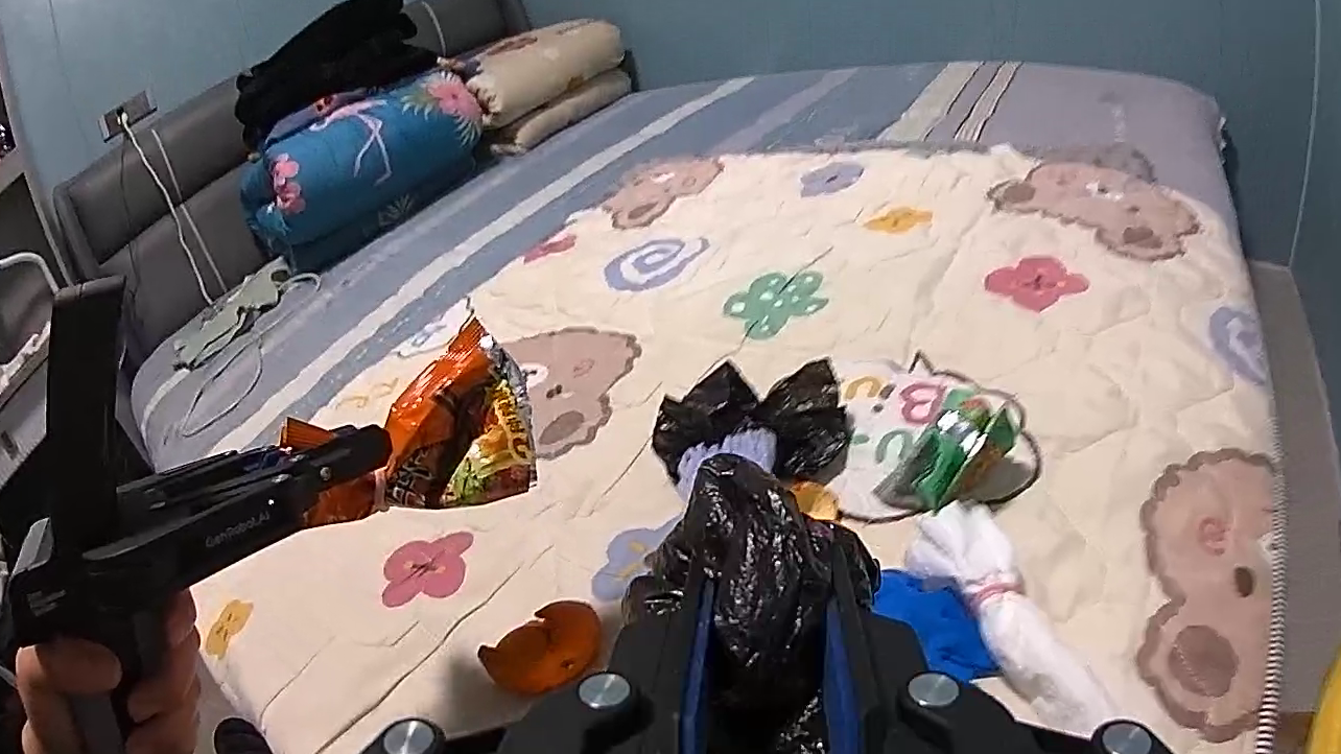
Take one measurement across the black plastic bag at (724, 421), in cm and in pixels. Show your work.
True span: about 12.5 cm
Opposite edges: (655, 424), (848, 418)
Span in the image = sqrt((848 - 655)^2 + (424 - 418)^2) = 193 px
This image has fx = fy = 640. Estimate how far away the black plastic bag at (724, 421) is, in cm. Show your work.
Depth = focal length * true span / span in the image = 640 * 12.5 / 193 = 41.5 cm
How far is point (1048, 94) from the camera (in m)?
1.110
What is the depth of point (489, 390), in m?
0.274
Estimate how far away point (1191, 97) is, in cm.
107.8
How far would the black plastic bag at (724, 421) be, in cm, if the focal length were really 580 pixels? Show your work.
Depth = focal length * true span / span in the image = 580 * 12.5 / 193 = 37.6 cm
